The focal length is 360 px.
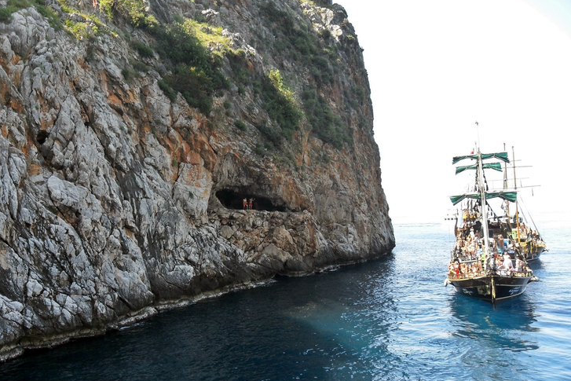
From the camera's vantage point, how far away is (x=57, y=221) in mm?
19344

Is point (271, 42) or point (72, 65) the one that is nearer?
point (72, 65)

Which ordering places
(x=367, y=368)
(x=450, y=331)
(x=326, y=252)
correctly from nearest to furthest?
(x=367, y=368), (x=450, y=331), (x=326, y=252)

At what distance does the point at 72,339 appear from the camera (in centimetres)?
1881

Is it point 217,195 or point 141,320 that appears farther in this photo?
point 217,195

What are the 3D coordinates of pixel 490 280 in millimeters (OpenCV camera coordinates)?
(14540, 6353, 25947)

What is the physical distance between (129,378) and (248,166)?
75.3ft

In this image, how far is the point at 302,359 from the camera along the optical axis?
56.8 feet

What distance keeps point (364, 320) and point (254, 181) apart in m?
18.2

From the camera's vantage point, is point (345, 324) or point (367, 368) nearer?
point (367, 368)

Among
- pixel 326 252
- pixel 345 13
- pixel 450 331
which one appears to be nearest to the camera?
pixel 450 331

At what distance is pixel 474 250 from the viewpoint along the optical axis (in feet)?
107

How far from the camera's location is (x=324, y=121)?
163ft

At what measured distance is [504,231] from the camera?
4595cm

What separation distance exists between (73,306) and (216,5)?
41098 millimetres

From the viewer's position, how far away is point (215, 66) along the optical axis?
36.0 m

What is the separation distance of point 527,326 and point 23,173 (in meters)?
29.1

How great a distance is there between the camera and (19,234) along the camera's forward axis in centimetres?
1762

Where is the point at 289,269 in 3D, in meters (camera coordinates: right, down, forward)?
(0.41, 8.35, 38.34)

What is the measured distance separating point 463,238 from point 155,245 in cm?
3333

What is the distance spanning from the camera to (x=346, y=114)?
188 feet

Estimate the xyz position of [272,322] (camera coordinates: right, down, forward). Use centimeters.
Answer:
(-84, 833, 2297)

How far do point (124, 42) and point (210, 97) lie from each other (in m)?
8.07
